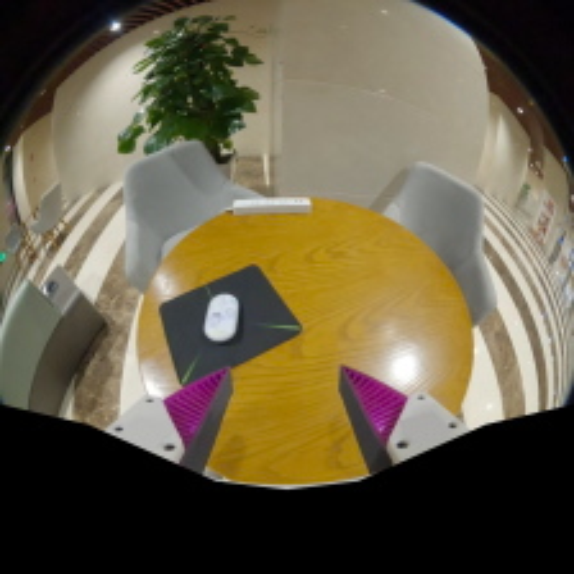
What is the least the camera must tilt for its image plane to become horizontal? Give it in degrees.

39°.

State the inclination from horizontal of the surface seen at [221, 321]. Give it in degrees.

1°.

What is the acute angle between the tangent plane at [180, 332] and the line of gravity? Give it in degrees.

89°.

